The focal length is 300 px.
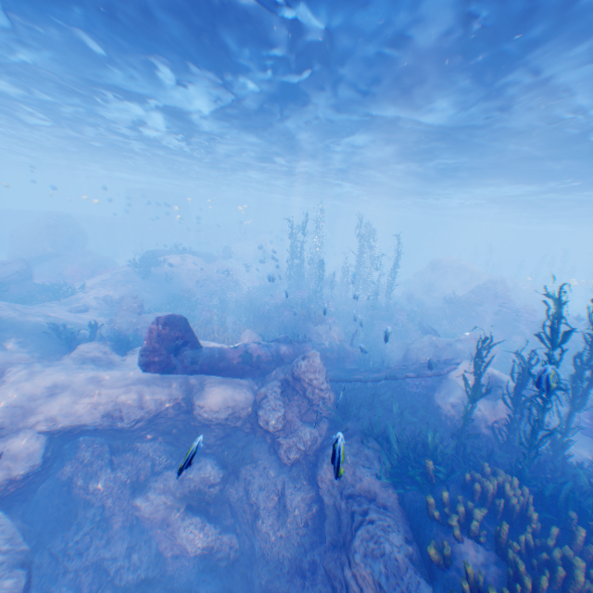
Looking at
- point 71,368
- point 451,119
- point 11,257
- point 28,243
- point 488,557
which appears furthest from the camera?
point 28,243

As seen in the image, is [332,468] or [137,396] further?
[137,396]

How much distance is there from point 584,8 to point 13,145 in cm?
4760

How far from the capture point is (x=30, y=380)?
9.77 meters

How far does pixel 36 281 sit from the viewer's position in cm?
2603

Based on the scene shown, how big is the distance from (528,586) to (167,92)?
68.9 ft

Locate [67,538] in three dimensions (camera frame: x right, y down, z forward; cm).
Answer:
(-714, 754, 923)

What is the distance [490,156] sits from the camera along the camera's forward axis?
765 inches

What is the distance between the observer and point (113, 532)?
9695 mm

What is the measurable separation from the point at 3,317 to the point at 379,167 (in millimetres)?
26295

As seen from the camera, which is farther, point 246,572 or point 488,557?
point 246,572

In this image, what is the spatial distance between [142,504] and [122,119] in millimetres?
22498

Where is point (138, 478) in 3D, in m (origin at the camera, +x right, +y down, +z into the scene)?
(-5.58, 6.43, 10.48)

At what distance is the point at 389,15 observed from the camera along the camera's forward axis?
27.6ft

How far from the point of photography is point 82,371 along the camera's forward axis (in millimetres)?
10688

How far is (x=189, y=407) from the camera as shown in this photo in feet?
35.0

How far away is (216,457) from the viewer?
10.8m

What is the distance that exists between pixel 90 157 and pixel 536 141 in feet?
142

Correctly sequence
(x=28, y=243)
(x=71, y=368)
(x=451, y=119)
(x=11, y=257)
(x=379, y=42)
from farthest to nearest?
(x=28, y=243) → (x=11, y=257) → (x=451, y=119) → (x=71, y=368) → (x=379, y=42)

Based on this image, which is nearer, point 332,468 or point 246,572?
point 332,468

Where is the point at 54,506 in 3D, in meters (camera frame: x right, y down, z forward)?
(-8.15, 7.06, 9.97)

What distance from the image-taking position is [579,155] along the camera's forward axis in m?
17.6

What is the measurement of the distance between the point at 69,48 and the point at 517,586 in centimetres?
2083
